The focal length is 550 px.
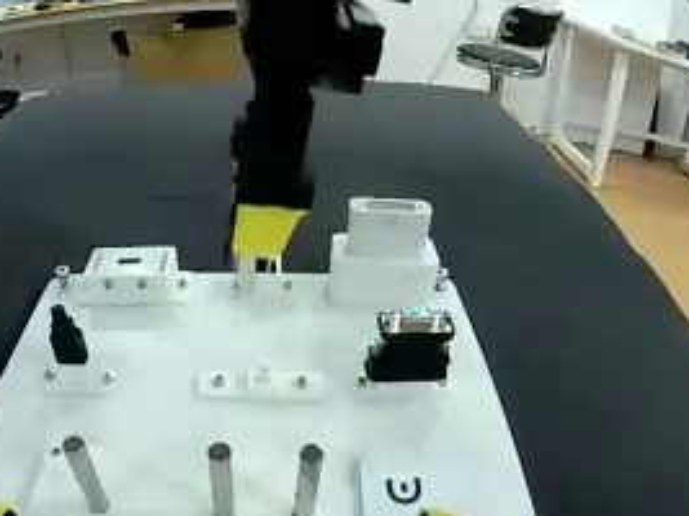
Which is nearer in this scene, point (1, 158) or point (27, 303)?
point (27, 303)

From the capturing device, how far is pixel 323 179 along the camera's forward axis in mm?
470

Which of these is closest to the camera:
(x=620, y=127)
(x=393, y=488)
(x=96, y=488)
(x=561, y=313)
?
(x=96, y=488)

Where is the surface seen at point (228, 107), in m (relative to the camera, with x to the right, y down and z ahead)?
(-0.137, -0.189, 0.646)

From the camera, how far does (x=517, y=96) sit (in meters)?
2.705

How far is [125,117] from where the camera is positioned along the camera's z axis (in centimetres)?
60.7

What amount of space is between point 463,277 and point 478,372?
0.304 feet

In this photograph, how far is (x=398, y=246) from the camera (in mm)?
300

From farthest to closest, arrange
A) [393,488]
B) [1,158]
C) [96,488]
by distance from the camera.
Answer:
[1,158] > [393,488] > [96,488]

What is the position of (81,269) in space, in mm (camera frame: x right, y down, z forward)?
(-174, 5, 331)

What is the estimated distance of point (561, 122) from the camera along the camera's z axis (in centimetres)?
271.1

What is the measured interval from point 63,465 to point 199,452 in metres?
0.060

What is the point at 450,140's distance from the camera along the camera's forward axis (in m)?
0.590

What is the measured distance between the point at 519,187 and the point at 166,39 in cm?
142.7

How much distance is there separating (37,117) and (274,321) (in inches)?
21.27

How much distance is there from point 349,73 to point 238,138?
42 mm

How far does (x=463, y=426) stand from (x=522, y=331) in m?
0.094

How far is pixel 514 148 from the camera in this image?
1.955 feet

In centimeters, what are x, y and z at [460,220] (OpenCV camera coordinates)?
(9.2, -3.0, 42.4)

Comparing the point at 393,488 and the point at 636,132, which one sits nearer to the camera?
the point at 393,488

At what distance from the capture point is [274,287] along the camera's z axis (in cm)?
30.8

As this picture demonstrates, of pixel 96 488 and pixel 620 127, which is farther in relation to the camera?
pixel 620 127

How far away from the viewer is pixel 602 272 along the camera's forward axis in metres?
0.385
